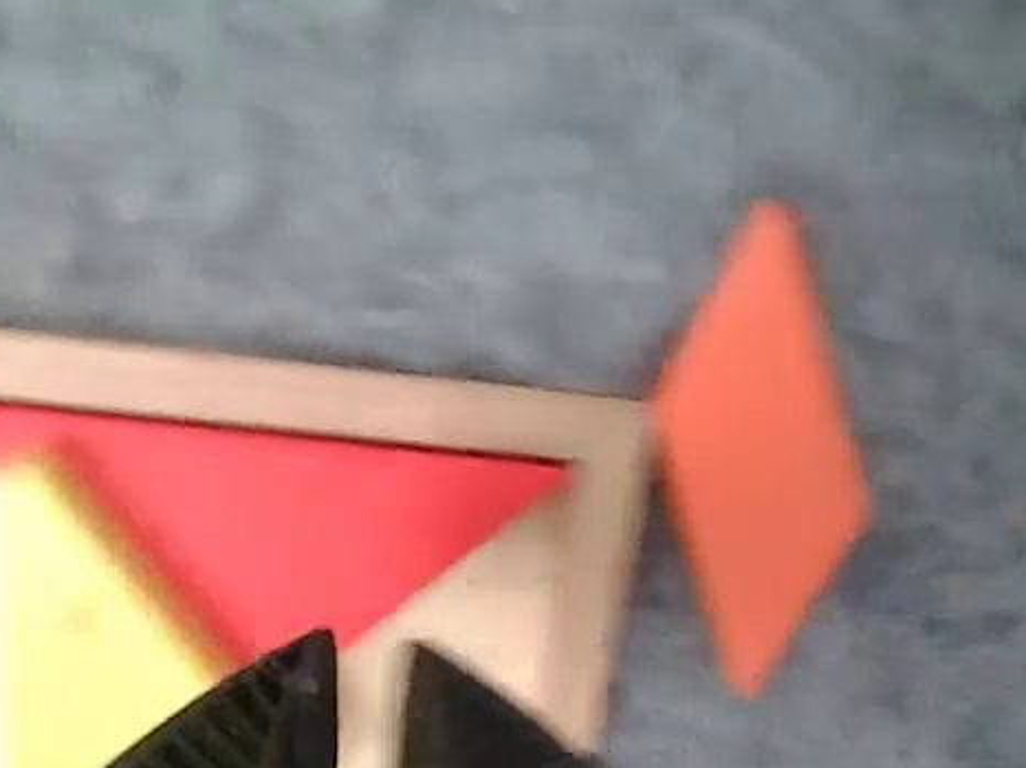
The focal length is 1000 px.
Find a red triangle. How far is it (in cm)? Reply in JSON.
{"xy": [267, 509], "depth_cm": 15.2}
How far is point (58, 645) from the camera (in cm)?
15.4
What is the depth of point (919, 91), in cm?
15.0
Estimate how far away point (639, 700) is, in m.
0.17
